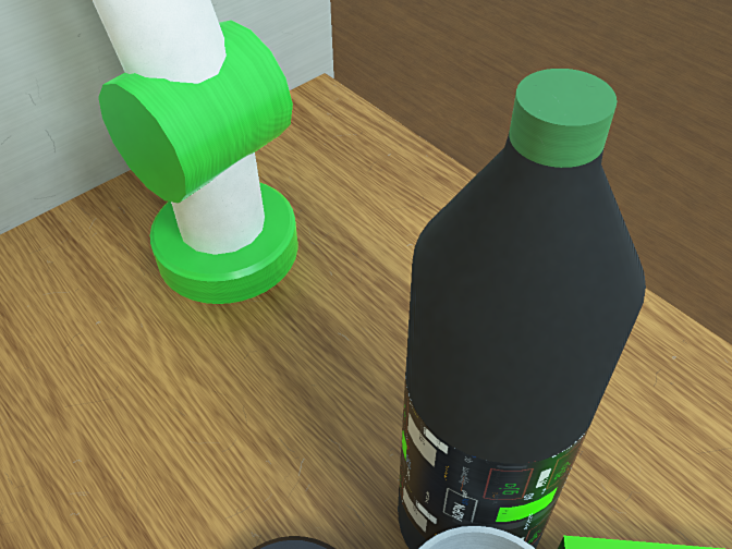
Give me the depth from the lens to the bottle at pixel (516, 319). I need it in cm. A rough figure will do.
26

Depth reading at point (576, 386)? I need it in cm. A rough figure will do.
28

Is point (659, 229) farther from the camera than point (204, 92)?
Yes

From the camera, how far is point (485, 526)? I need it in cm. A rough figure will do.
37

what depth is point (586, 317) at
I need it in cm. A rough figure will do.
26

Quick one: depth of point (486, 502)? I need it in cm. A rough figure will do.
35

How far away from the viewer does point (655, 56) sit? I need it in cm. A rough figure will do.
225

